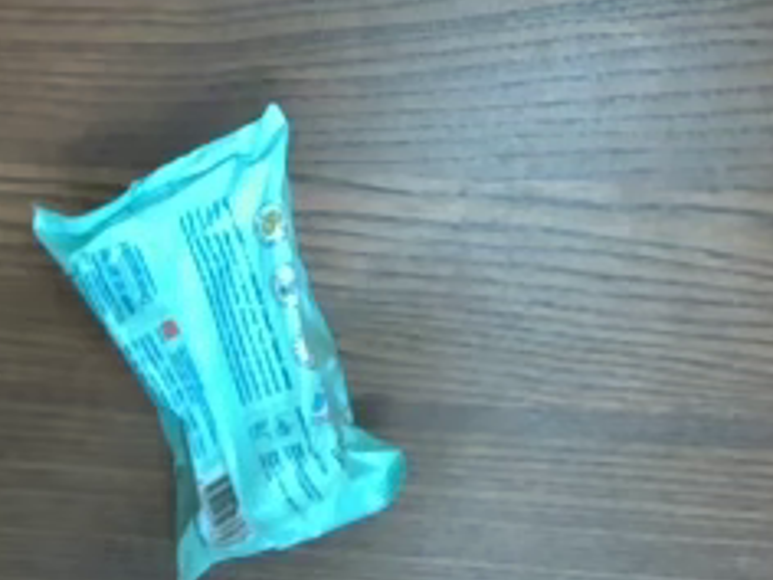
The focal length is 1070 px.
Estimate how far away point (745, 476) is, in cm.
34.2
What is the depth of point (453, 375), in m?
0.34
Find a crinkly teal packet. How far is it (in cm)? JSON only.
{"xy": [178, 260], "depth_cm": 31.6}
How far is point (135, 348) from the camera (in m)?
0.31
